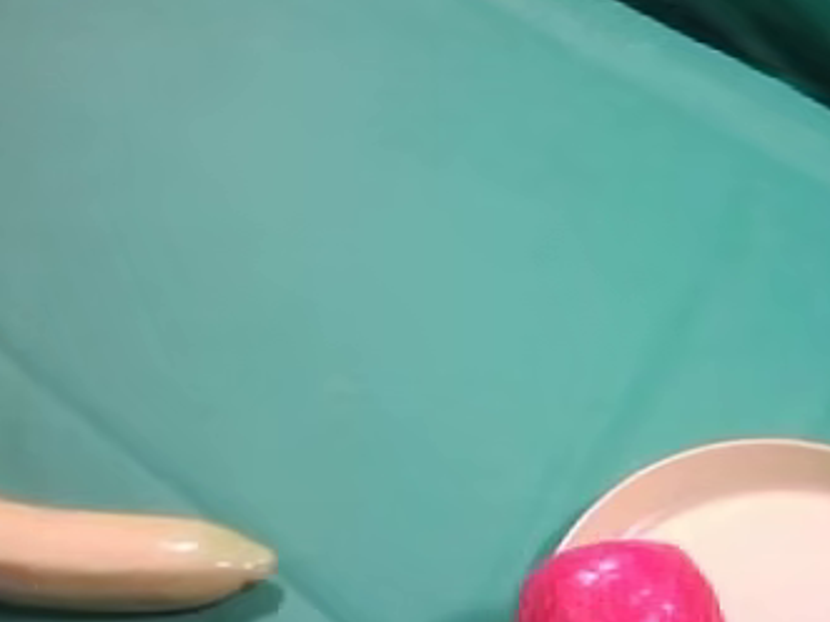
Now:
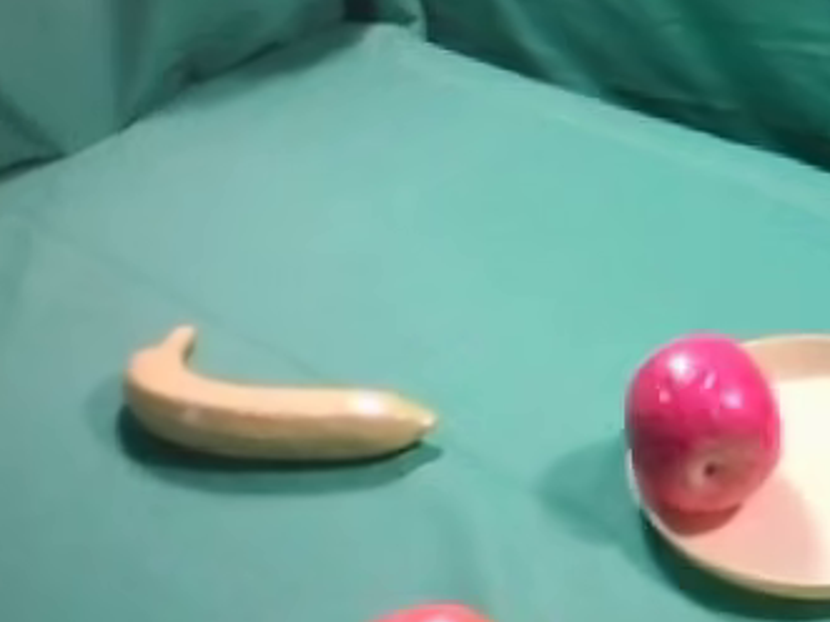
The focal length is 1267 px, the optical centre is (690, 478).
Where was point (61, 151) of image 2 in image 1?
out of view
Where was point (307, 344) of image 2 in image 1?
[110, 392]
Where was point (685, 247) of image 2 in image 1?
[629, 235]
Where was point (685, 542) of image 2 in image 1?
out of view
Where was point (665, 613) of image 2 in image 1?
out of view
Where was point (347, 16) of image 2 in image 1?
out of view
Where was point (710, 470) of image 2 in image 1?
out of view
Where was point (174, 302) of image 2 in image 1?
out of view
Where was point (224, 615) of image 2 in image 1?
out of view
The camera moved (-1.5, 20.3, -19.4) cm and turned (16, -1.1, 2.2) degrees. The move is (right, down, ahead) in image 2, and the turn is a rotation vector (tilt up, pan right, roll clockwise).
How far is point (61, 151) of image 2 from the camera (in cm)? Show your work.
In image 1: out of view, so can't triangulate
Depth by eye ≈ 90.0 cm
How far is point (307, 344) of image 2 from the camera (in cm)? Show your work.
In image 1: (110, 392)
Lens distortion: small
With the camera's turn undone = (110, 392) rotated by (-16, 1.1, -2.2) degrees = (130, 772)
Parallax in y = 772 − 344 = 428 px
Pixels from centre = 772 − 478 = 294 px
Depth = (focal length × move down − pixels from centre × move ahead) ÷ parallax = (1267 × 20.3 − 294 × (-19.4)) ÷ 428 = (25720.1 − (-5703.6)) ÷ 428 = 31423.7 ÷ 428 = 73.4 cm
